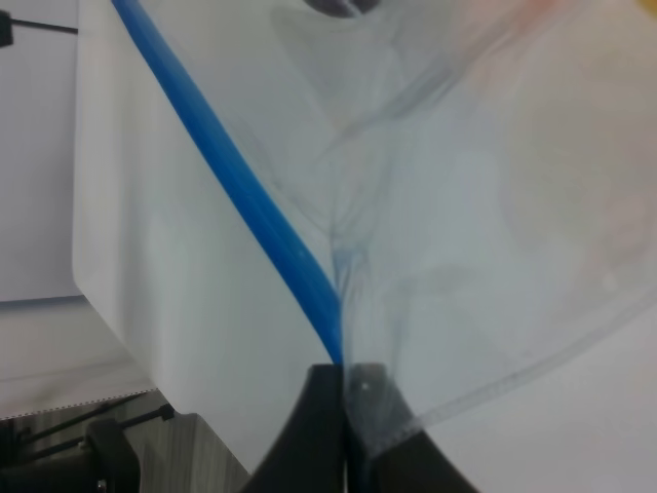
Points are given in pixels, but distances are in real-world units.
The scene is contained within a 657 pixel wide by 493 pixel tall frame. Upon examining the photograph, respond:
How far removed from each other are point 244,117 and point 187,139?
0.317 feet

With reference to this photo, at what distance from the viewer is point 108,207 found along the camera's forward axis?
710 millimetres

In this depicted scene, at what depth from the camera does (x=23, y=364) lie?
139.8cm

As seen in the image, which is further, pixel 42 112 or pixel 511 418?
pixel 42 112

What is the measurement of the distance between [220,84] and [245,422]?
26.4 centimetres

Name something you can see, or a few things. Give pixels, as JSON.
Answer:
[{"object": "blue strip", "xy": [237, 179]}]

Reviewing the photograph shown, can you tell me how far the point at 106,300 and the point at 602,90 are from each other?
2.083 ft

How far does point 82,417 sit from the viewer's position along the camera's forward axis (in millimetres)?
2020

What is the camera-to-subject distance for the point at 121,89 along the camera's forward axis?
0.64m

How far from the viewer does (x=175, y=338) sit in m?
0.59

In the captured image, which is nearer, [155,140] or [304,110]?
[304,110]

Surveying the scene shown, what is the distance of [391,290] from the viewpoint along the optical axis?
13.54 inches

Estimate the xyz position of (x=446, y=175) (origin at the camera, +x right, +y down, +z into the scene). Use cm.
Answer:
(5.8, -3.6, 31.5)

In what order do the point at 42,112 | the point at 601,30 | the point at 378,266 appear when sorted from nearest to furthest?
1. the point at 601,30
2. the point at 378,266
3. the point at 42,112

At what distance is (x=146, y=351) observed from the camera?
655mm

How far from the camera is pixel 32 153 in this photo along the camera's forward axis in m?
0.81

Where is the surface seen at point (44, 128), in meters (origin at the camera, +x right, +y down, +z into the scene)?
(-0.362, -0.150, 0.800)

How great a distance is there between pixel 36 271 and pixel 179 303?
477mm
